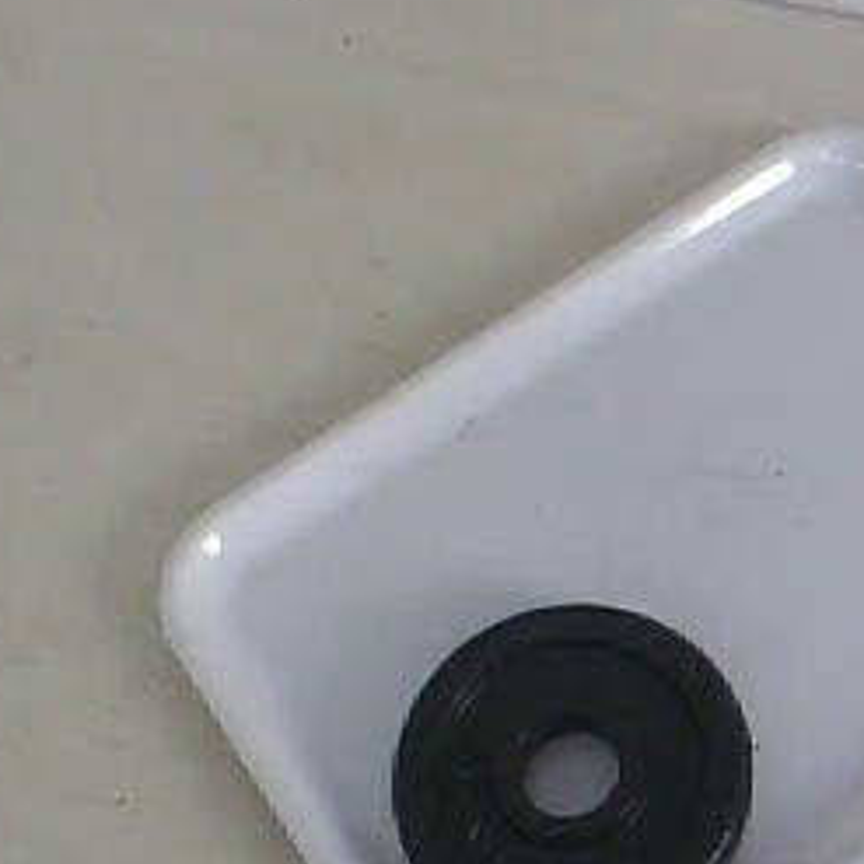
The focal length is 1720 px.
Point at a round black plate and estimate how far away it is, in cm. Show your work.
Pixel: (543, 676)
Endpoints: (422, 697), (731, 852)
Apparent size = √((731 - 422)² + (852 - 697)²) = 346 px
Real size ≈ 9.4 cm
Depth = focal length × real size / apparent size = 1720 × 9.4 / 346 = 46.7 cm
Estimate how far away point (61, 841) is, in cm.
47.3
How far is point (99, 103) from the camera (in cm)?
61.7
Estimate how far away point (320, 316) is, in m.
0.554
